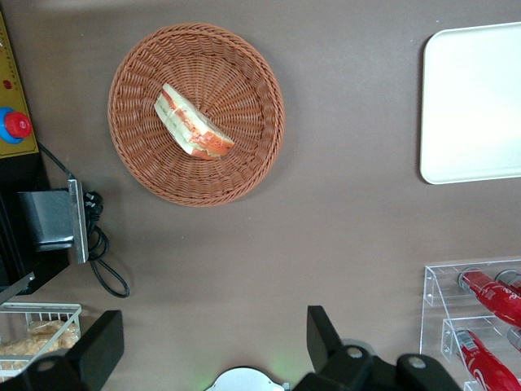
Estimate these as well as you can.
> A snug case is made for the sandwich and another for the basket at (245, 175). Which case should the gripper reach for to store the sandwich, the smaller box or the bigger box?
The smaller box
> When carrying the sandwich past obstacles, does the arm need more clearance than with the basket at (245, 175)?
No
